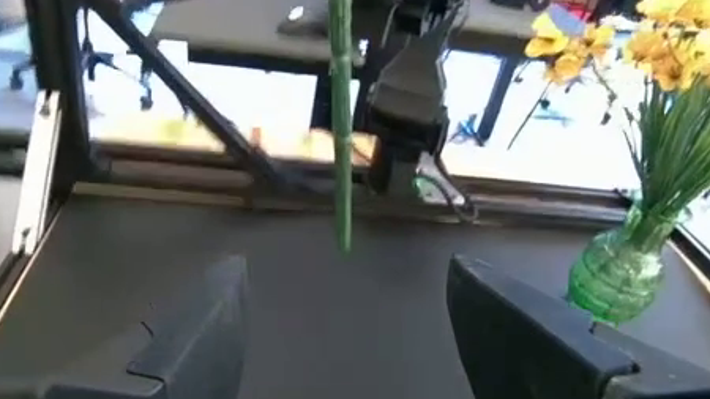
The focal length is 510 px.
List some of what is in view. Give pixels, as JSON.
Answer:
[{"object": "green stem", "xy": [335, 93]}]

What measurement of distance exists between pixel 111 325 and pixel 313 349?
6.64 inches

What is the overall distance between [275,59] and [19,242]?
0.505 metres

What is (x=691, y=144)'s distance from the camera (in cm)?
41.2

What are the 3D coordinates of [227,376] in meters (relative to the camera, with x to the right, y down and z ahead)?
(-0.021, 0.030, 0.085)

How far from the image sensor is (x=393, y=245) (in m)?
0.570

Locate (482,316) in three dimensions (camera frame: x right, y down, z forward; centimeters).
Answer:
(2.2, 2.0, 9.2)

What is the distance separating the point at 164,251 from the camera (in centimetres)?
49.1

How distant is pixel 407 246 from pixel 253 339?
0.214 m

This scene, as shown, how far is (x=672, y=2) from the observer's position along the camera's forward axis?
1.174 feet

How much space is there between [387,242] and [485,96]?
8.727ft

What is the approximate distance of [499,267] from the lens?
22.62 inches

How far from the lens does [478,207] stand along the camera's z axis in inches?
25.24

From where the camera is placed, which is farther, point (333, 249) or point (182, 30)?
point (182, 30)

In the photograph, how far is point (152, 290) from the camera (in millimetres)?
449

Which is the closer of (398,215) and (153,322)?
(153,322)

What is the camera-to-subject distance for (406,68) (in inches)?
20.44

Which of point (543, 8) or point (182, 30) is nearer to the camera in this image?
point (182, 30)
